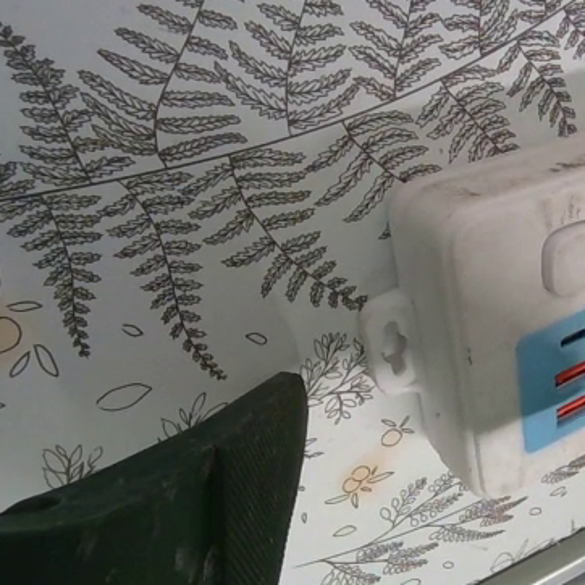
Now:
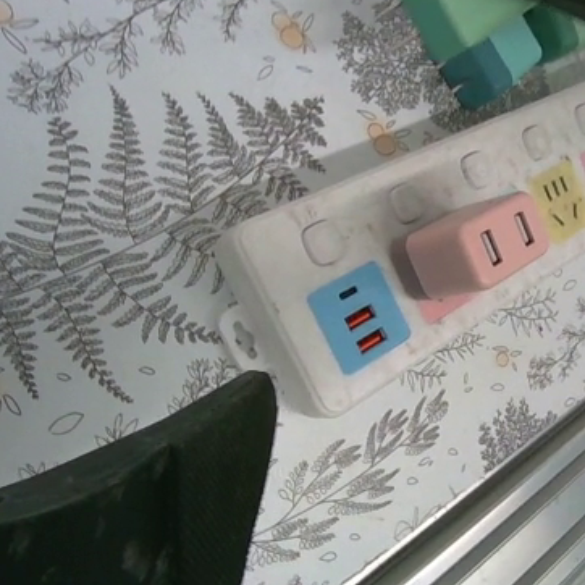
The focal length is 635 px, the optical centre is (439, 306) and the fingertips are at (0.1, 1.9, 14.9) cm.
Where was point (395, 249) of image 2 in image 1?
out of view
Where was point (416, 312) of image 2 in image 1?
out of view
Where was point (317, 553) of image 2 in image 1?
[400, 579]
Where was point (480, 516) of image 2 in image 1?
[574, 558]
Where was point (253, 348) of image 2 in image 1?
[401, 359]
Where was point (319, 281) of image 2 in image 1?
[542, 320]
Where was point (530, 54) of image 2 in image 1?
out of view
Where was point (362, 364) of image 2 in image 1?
[553, 438]
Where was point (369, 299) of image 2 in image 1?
out of view
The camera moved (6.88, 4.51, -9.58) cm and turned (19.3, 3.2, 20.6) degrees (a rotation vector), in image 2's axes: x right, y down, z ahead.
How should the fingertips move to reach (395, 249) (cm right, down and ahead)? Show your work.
Match in image 1: out of view, so can't triangulate
Estimated depth: about 25.2 cm
Right of the camera = (x - centre x) * depth / focal length = (395 - 439) * 25.2 / 635 = -1.7 cm
Down from the camera = (y - centre y) * depth / focal length = (249 - 306) * 25.2 / 635 = -2.3 cm
From the fingertips = (right, down, depth) - fingertips = (-1.7, -2.3, 25.2) - (0.1, 1.9, 14.9) = (-1.8, -4.2, 10.3) cm
Would closing now pinch that exact spot? no
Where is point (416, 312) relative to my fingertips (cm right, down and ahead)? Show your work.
Match in image 1: out of view, so can't triangulate
Estimated depth: about 25.5 cm
Right of the camera = (x - centre x) * depth / focal length = (416 - 439) * 25.5 / 635 = -0.9 cm
Down from the camera = (y - centre y) * depth / focal length = (312 - 306) * 25.5 / 635 = 0.2 cm
From the fingertips = (right, down, depth) - fingertips = (-0.9, 0.2, 25.5) - (0.1, 1.9, 14.9) = (-1.0, -1.7, 10.6) cm
Would closing now pinch that exact spot? no
